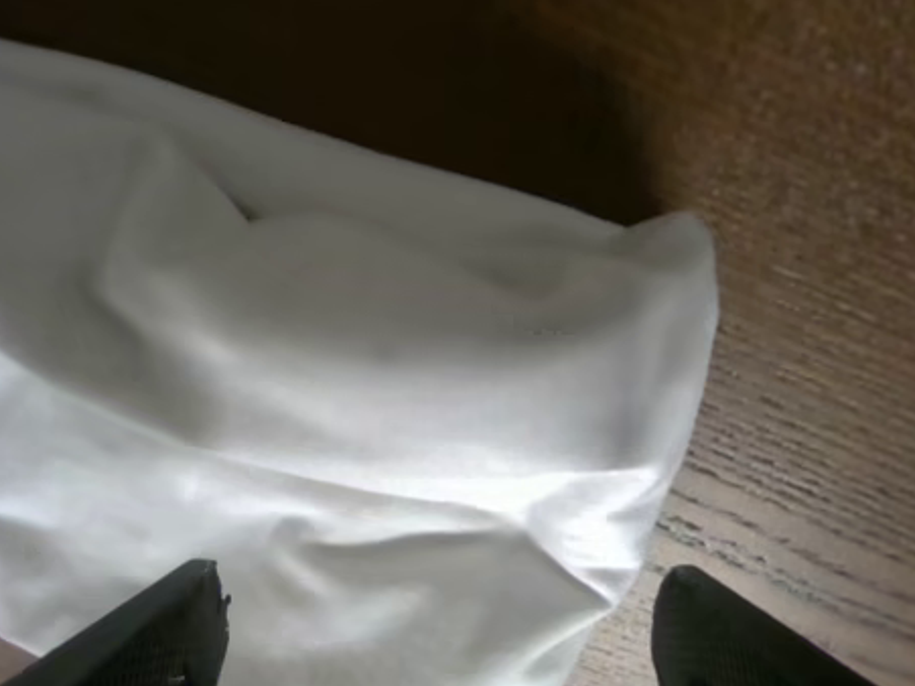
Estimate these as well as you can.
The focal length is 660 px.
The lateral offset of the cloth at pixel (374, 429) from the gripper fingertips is 1.2 cm to the left.
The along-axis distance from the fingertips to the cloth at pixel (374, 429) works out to 3.1 cm.
